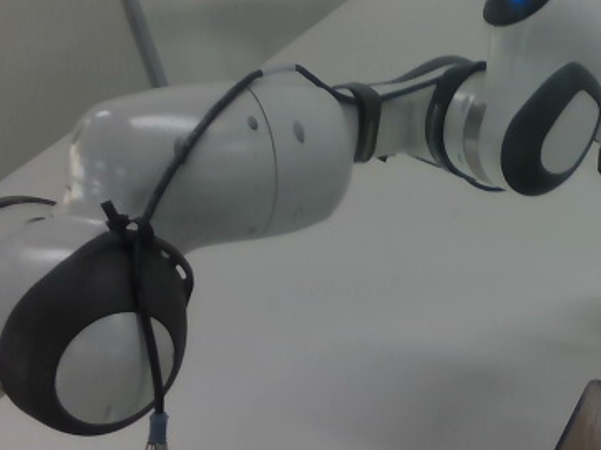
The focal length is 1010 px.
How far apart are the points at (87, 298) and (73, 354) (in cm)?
3.1
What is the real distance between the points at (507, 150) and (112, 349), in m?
0.359
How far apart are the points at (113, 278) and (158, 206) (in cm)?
6.5
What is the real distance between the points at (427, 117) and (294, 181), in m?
0.233
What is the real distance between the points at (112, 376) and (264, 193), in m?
0.155
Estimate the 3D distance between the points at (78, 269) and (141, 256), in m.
0.038
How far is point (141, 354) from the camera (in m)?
0.565
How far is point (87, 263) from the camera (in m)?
0.568
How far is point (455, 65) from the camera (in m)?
0.881
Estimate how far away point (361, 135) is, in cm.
82.7
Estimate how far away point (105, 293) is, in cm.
55.8
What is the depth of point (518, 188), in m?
0.817
